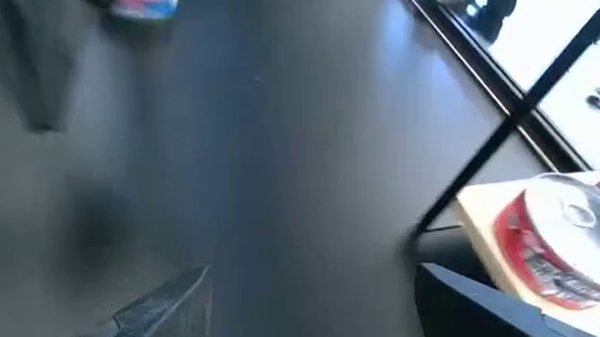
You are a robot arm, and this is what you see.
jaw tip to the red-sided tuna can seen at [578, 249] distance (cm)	21
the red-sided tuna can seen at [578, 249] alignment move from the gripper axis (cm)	right 16, down 5
